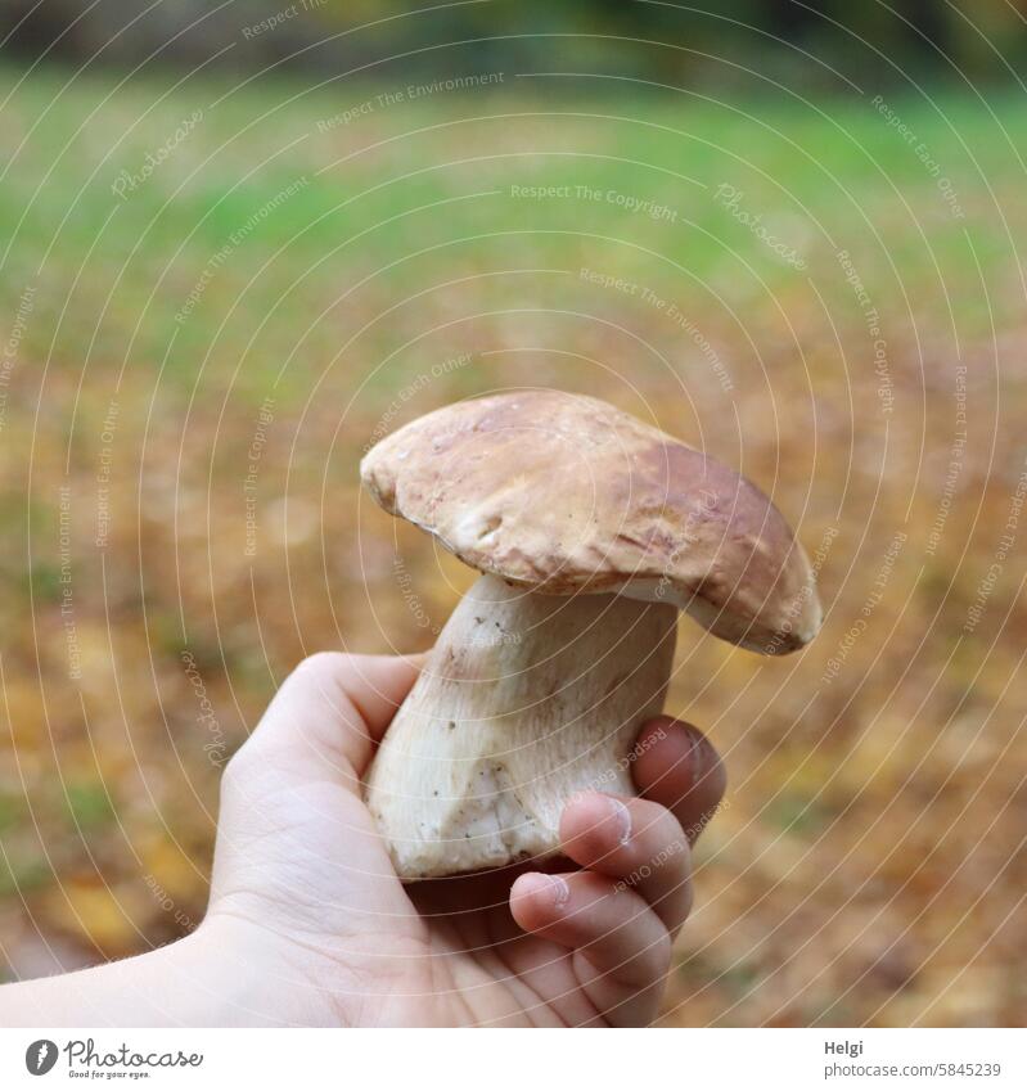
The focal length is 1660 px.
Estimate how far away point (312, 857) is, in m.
0.315
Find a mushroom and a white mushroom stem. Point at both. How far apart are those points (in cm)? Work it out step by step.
Mushroom: at (558, 613), depth ≈ 30.3 cm
White mushroom stem: at (517, 725), depth ≈ 30.5 cm
Offset in the image plane ≈ 2.2 cm
Depth offset = 30.5 - 30.3 = 0.2 cm
Distance = √(offset in the image plane² + depth offset²) = √(2.2² + 0.2²) = 2.2 cm
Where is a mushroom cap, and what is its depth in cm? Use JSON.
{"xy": [599, 513], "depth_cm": 27.2}
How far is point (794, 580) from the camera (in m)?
0.290
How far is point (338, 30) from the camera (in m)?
0.435
